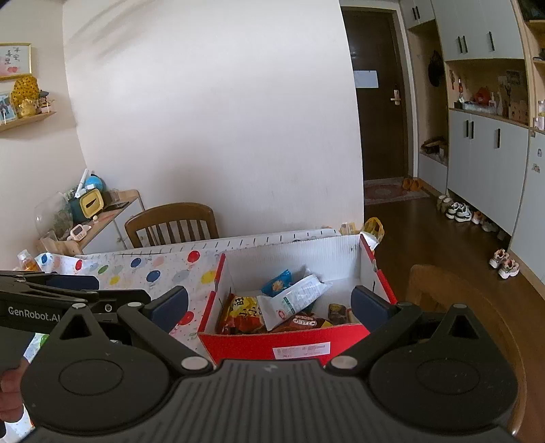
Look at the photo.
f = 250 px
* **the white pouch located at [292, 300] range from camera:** 15.7in
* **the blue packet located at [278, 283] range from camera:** 18.8in
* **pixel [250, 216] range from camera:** 56.2in
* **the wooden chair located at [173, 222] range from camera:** 43.1in
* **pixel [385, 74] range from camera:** 89.7in
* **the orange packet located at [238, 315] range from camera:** 15.9in
